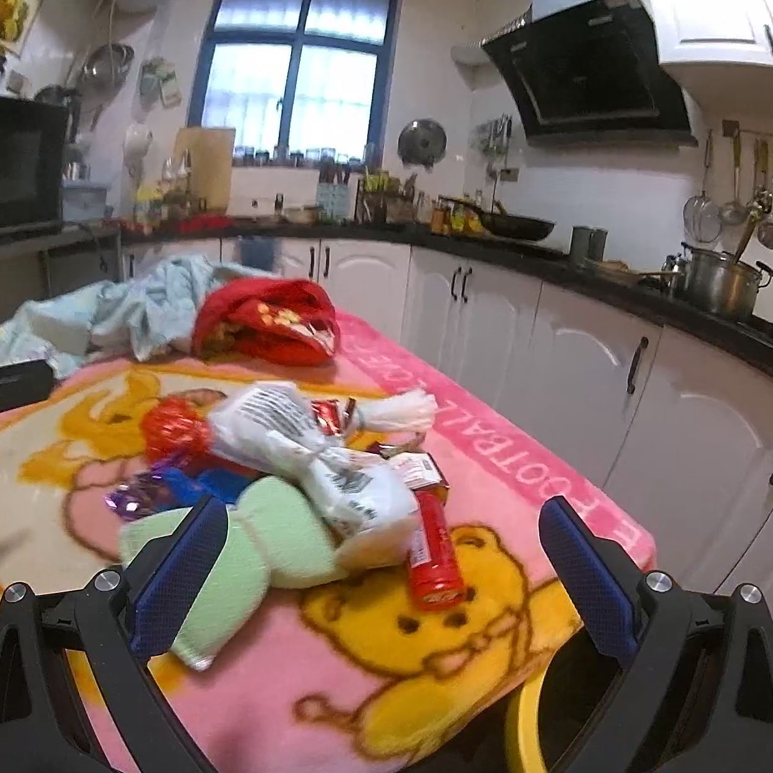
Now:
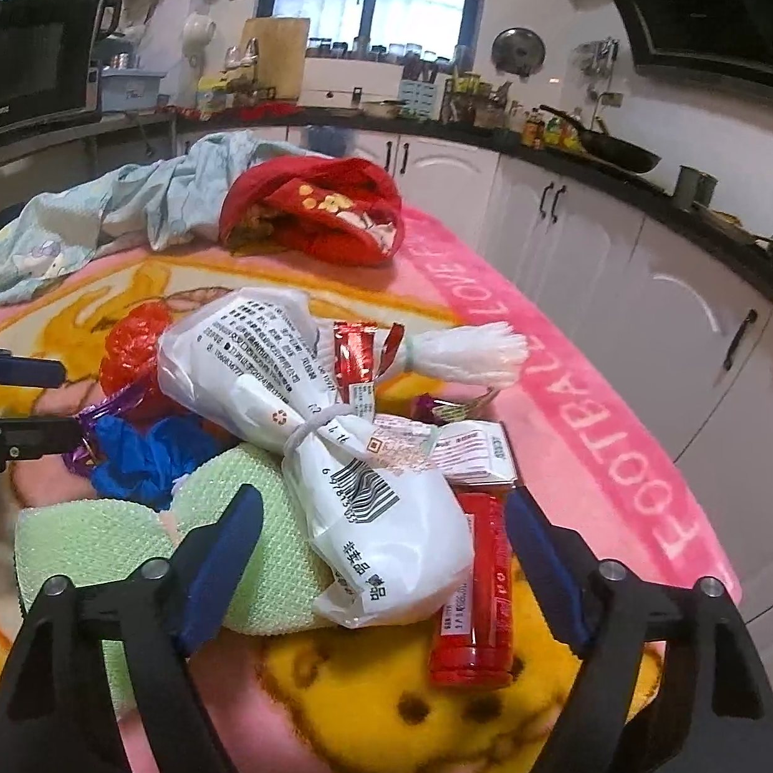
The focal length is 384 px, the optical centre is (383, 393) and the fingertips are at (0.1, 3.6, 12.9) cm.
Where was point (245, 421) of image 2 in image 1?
[275, 456]
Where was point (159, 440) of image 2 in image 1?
[206, 484]
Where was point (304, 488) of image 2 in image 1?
[316, 487]
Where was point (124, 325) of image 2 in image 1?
[159, 411]
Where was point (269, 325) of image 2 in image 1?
[282, 401]
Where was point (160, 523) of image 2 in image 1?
[235, 516]
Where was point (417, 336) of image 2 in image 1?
[364, 406]
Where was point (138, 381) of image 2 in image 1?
[180, 449]
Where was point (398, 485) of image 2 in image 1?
[371, 473]
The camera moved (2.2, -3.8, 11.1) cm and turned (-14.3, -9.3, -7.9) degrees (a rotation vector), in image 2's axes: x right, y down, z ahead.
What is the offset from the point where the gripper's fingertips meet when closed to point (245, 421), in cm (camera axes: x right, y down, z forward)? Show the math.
In image 1: (275, 456)
Lens distortion: small
Corrected for the turn = (275, 456) rotated by (14.3, 9.3, 7.9) degrees = (340, 348)
Shift in x = 340 - 245 = 95 px
Pixels from centre = 340 - 383 = -43 px
Depth = (focal length × move right - pixels from centre × move ahead) / shift = (384 × 2.2 - (-43) × 11.1) / 95 = (844.8 - (-477.3)) / 95 = 1322.1 / 95 = 13.9 cm
Right of the camera ≈ -5.3 cm
Down from the camera ≈ 1.1 cm
Offset = (right, down, depth) - fingertips = (-5.3, 1.1, 13.9) - (0.1, 3.6, 12.9) = (-5.4, -2.5, 1.0) cm
If I closed now, would that point be between the fingertips? no
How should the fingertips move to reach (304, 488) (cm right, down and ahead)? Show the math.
In image 1: (316, 487)
Lens distortion: small
Corrected for the turn = (316, 487) rotated by (14.3, 9.3, 7.9) degrees = (375, 383)
Shift in y = 383 - 488 = -105 px
Pixels from centre = 383 - 393 = -10 px
Depth = (focal length × move down - pixels from centre × move ahead) / shift = (384 × (-3.8) - (-10) × 11.1) / (-105) = (-1459.2 - (-111)) / (-105) = -1348.2 / (-105) = 12.8 cm
Right of the camera ≈ -2.8 cm
Down from the camera ≈ 3.3 cm
Offset = (right, down, depth) - fingertips = (-2.8, 3.3, 12.8) - (0.1, 3.6, 12.9) = (-2.9, -0.3, -0.1) cm
If I closed now, would that point be between the fingertips? maybe
